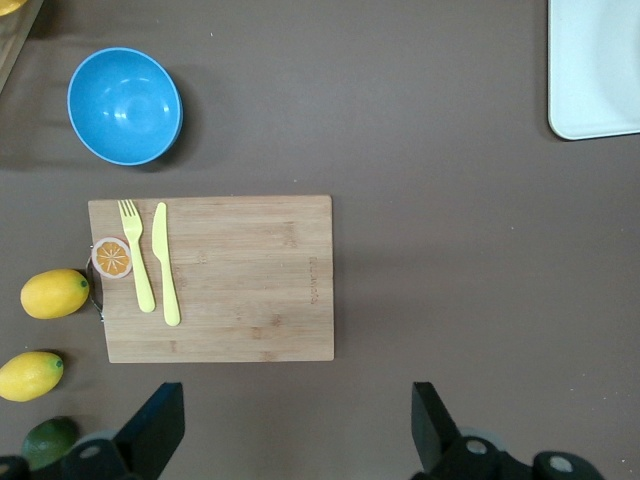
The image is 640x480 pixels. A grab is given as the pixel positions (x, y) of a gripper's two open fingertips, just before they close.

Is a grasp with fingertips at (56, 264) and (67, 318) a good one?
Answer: Yes

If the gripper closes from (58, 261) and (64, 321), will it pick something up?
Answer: Yes

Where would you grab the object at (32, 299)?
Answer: [[45, 264], [76, 318]]

